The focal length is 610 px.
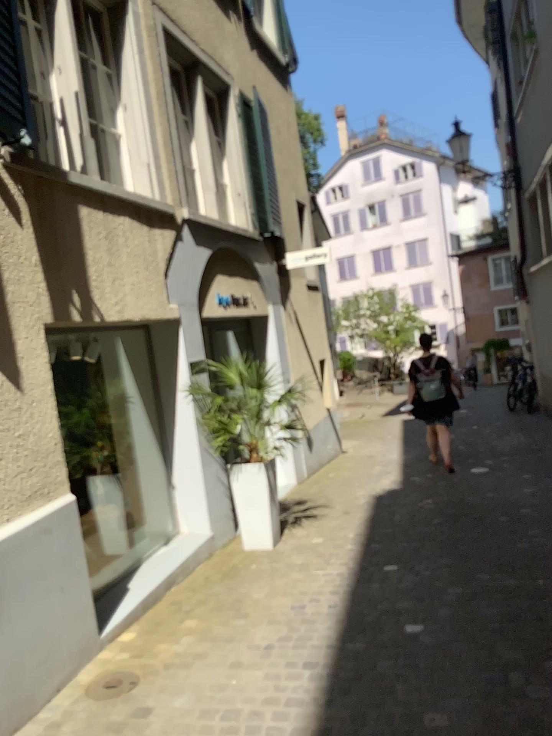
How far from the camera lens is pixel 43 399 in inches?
123

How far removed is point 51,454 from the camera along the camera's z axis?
10.3ft

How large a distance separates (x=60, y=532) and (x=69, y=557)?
0.55 feet

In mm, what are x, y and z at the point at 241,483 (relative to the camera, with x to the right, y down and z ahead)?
(-281, 926, 4805)

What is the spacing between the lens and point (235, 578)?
4.19 meters

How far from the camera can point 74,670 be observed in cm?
310

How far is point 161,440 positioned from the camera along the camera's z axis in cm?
494

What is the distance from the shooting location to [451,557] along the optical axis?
4.14m

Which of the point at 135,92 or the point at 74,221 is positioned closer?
the point at 74,221

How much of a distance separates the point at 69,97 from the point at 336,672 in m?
3.82

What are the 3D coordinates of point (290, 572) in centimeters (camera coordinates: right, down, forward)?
(9, 142, 418)

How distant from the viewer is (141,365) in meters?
4.91

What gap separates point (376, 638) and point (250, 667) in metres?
0.66

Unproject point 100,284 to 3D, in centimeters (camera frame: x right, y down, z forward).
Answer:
(-111, -51, 382)

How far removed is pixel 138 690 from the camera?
285 cm

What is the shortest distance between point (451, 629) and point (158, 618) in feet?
5.62

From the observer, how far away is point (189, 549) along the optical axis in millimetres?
4684

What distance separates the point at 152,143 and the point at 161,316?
1.43m

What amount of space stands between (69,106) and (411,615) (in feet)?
12.5
